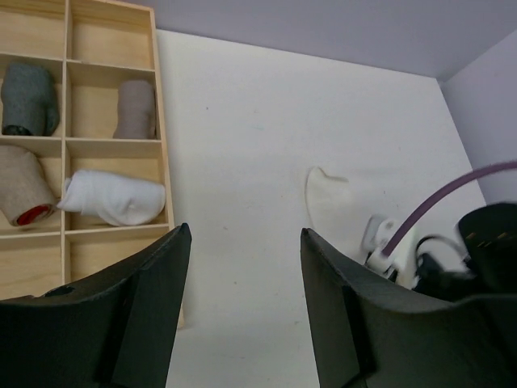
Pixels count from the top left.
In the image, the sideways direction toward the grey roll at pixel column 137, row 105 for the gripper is left.
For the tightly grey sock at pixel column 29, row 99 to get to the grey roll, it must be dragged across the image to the right.
